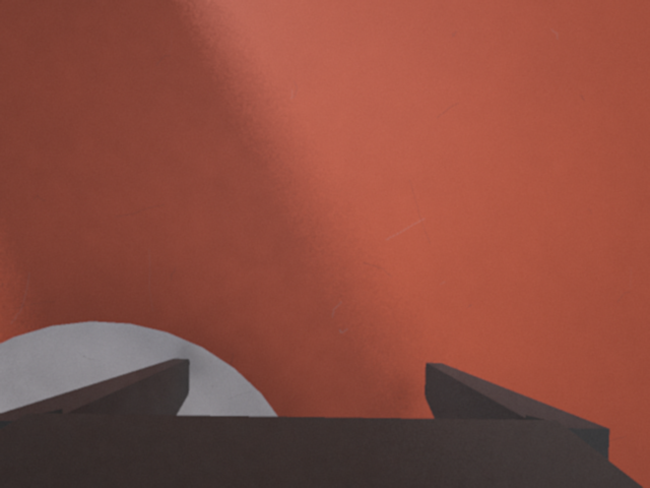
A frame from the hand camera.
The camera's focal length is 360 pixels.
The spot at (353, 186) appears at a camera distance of 5.8 inches.
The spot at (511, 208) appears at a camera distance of 5.9 inches.
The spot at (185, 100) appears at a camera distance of 5.7 inches.
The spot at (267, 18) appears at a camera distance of 5.8 inches.
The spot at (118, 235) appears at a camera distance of 5.6 inches.
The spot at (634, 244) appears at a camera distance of 6.0 inches.
